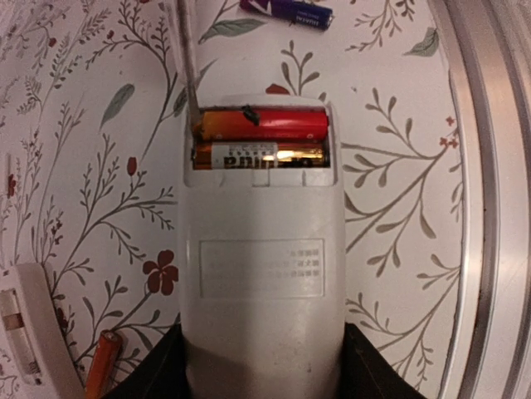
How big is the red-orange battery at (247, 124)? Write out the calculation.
True size ≈ 4.3 cm
Endpoints: (200, 124), (328, 124)
Apparent size = 328 - 200 = 128 px
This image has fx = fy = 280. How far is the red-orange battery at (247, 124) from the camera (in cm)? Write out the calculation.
Distance from the camera = focal length × true size / apparent size = 280 × 4.3 / 128 = 9.4 cm
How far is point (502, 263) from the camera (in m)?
0.089
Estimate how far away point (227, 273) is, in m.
0.082
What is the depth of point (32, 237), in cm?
12.0
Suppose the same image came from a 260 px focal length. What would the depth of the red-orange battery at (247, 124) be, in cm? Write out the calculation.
Distance from the camera = focal length × true size / apparent size = 260 × 4.3 / 128 = 8.7 cm
